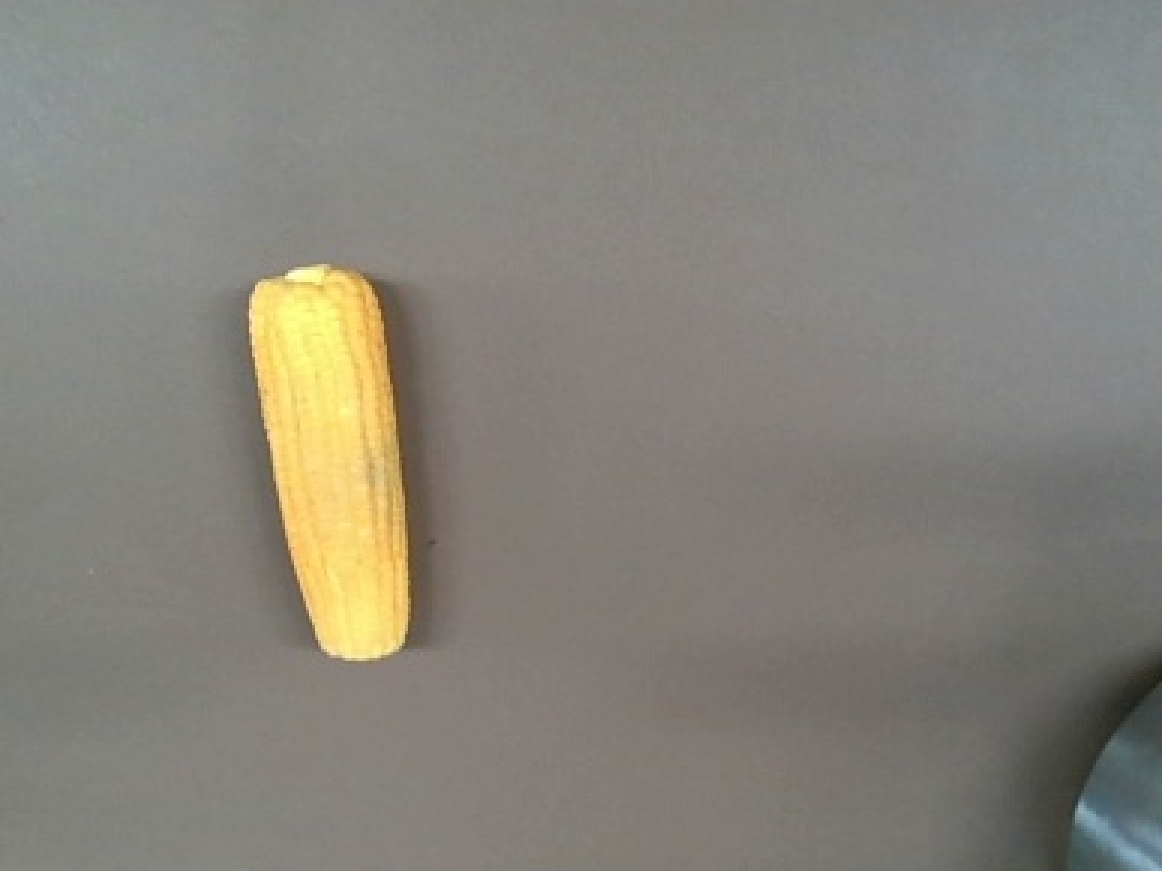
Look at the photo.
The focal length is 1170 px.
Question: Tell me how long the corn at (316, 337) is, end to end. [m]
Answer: approximately 0.16 meters

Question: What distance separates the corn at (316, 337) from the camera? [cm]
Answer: approximately 43 centimeters

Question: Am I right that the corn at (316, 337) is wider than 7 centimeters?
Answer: no

